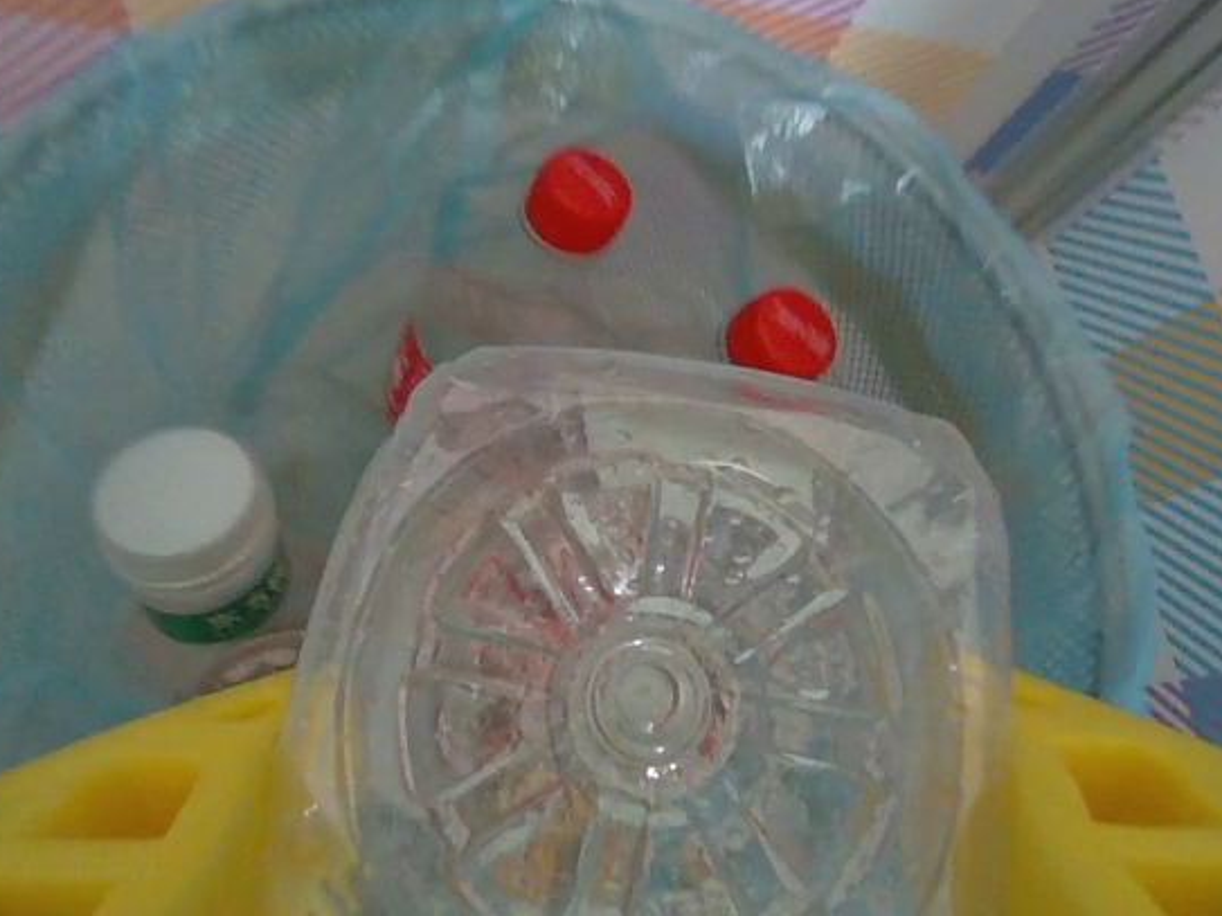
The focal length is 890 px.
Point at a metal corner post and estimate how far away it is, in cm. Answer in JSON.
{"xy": [1155, 84], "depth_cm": 45.3}
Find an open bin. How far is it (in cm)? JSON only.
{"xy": [52, 219], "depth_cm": 18.6}
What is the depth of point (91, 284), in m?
0.204
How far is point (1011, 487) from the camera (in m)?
0.230
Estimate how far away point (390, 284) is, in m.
0.310
